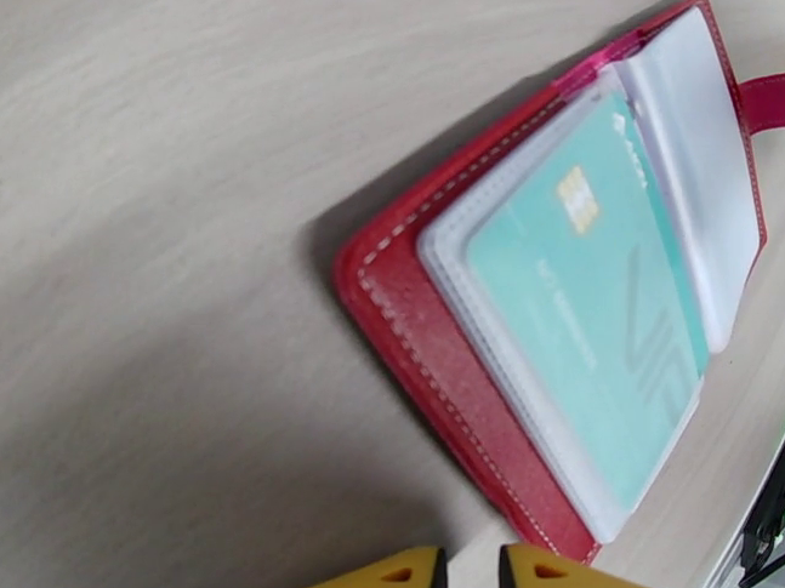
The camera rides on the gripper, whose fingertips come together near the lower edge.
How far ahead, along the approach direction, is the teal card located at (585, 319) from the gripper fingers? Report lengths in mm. 26 mm
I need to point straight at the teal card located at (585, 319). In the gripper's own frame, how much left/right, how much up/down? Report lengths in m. Right by 0.022 m, up by 0.043 m
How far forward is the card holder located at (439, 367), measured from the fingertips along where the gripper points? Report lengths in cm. 0.8 cm
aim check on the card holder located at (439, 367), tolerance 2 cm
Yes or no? No
